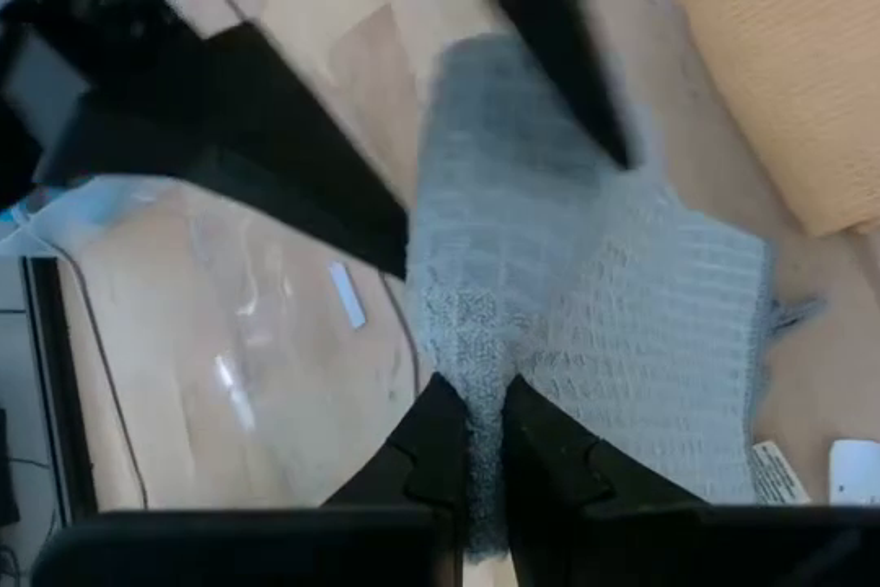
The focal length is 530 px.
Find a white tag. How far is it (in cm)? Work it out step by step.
Position in the image: (778, 483)
Edges: (757, 488), (790, 468)
Size in pixels = sqrt((790 - 757)^2 + (488 - 468)^2) = 39 px
Actual size ≈ 1.5 cm
Distance from the camera = focal length * actual size / size in pixels = 530 * 1.5 / 39 = 20.4 cm
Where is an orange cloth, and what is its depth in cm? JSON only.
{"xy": [825, 64], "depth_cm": 18.4}
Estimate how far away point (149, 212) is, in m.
0.388
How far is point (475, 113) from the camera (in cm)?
11.1
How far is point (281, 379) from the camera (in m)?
0.320
